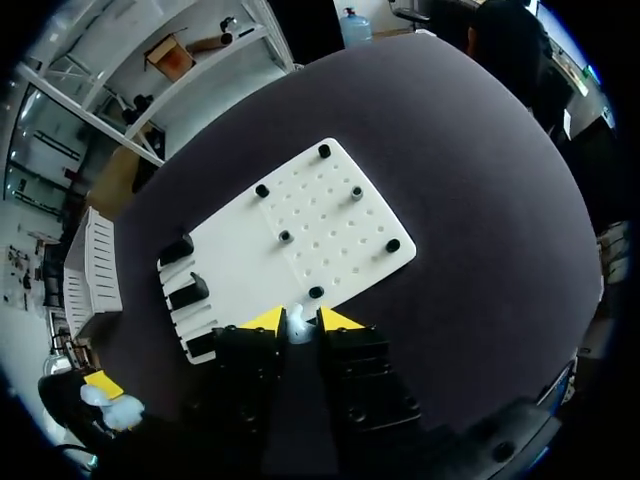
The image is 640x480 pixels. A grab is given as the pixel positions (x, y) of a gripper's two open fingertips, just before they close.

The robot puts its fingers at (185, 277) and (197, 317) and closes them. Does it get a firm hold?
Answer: Yes

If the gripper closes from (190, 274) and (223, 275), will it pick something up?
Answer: Yes

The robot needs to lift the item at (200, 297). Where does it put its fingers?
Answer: [[190, 279], [201, 307]]

